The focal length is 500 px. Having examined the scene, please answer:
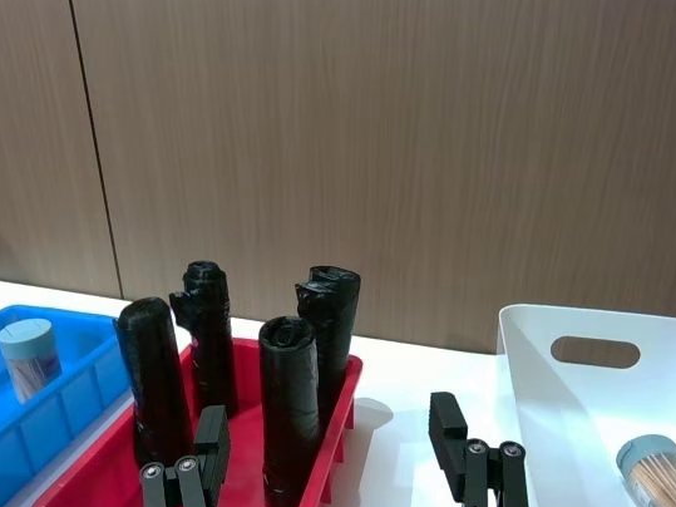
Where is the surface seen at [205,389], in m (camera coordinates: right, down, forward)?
(-0.127, 0.130, 0.465)

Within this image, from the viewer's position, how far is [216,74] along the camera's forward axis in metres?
0.579

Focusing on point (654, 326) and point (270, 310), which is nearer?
point (654, 326)

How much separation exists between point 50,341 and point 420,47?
19.07 inches

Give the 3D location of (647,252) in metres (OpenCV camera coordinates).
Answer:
(0.318, -0.001, 0.517)

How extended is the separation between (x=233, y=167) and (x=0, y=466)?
0.389 m

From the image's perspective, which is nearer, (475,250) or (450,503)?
(450,503)

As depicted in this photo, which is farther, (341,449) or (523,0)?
(523,0)

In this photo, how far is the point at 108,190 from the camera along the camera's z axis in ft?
2.209

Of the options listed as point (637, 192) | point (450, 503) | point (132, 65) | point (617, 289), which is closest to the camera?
point (450, 503)

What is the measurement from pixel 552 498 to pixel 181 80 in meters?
0.582

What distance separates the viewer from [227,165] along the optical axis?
0.614 metres

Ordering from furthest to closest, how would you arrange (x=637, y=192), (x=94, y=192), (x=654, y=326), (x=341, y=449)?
(x=94, y=192) > (x=637, y=192) > (x=654, y=326) > (x=341, y=449)

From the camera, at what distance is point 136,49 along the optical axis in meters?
0.595

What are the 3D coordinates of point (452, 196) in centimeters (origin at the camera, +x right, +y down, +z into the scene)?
(12.6, -6.3, 55.3)

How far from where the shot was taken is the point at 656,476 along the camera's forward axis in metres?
0.383

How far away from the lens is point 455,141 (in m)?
0.531

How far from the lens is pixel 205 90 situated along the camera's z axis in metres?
0.590

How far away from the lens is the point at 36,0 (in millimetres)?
604

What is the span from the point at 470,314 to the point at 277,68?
366mm

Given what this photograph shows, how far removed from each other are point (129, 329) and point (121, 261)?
407 mm

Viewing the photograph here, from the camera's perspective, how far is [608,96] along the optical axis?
476mm

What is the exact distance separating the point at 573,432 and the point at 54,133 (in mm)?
730
